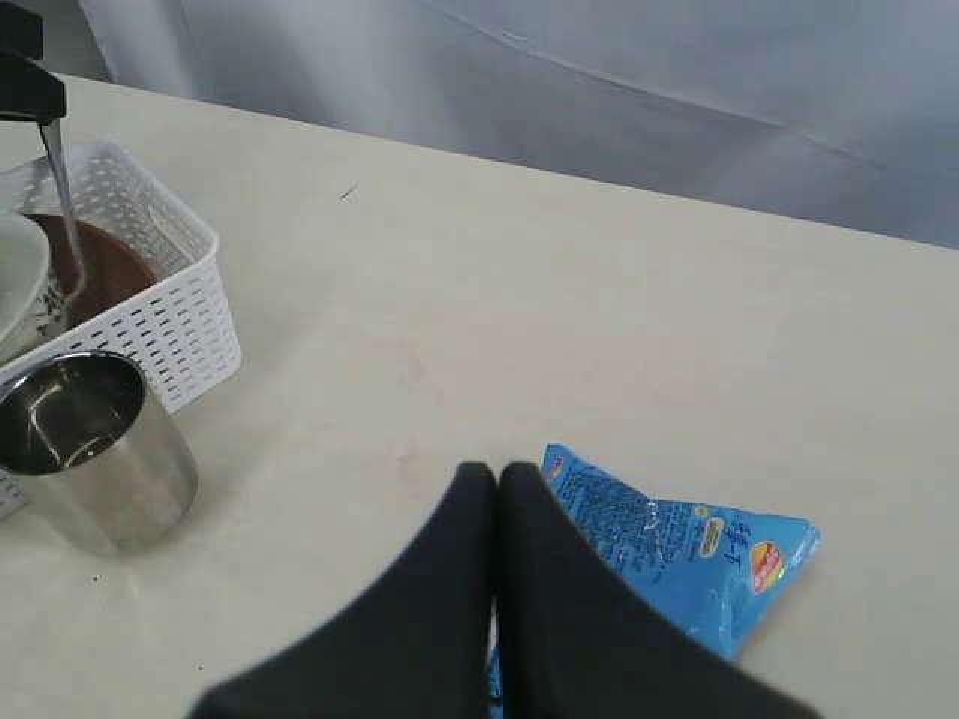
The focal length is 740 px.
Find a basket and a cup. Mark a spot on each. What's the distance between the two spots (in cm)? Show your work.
Basket: pixel (171, 328), depth ~ 37.4 cm
Cup: pixel (98, 456), depth ~ 30.2 cm
Difference in the image plane ~ 5.2 cm
Depth difference = 37.4 - 30.2 = 7.2 cm
Straight-line distance = sqrt(difference in the image plane**2 + depth difference**2) = sqrt(5.2**2 + 7.2**2) = 8.9 cm
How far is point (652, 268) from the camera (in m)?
0.47
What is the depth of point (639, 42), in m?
0.77
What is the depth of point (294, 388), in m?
0.42
